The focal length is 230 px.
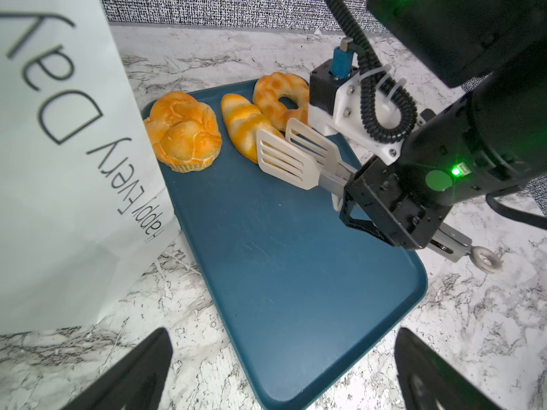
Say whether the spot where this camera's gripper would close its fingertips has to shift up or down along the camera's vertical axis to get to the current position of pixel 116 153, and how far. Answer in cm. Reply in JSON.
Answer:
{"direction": "up", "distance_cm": 7.6}

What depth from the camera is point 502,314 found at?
0.34 metres

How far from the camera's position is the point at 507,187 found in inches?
4.60

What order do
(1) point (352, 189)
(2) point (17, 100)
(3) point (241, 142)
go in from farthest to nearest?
(3) point (241, 142) > (1) point (352, 189) > (2) point (17, 100)

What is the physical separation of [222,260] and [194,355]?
3.59 inches

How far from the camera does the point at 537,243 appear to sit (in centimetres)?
41.1

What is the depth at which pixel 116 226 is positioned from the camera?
0.15 metres

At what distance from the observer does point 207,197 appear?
285 mm

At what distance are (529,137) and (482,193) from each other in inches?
1.66

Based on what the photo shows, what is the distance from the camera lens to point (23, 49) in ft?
0.21

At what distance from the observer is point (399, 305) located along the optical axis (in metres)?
0.30

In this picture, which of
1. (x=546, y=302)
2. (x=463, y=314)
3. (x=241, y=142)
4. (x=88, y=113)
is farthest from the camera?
(x=546, y=302)

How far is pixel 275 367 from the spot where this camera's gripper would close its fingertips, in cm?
18.1

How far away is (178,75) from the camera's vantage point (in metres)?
0.35

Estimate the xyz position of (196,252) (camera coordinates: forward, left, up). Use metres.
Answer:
(0.258, 0.086, -0.050)

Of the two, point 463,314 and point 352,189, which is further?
point 463,314

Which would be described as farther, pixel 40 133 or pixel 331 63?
pixel 331 63

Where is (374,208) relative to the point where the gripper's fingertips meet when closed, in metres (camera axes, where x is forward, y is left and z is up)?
(0.073, -0.073, 0.050)

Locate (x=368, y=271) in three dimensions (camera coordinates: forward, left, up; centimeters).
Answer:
(30.1, -12.8, -8.3)

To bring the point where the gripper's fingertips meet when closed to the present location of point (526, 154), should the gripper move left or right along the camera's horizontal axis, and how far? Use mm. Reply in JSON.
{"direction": "right", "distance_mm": 110}

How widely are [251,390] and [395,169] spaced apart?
23.8cm

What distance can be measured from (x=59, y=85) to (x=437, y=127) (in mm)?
178

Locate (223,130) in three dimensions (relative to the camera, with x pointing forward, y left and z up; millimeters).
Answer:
(325, 69, 97)

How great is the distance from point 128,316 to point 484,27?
12.27 inches

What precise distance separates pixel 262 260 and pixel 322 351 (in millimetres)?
116

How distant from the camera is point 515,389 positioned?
29.6cm

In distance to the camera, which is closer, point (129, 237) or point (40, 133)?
point (40, 133)
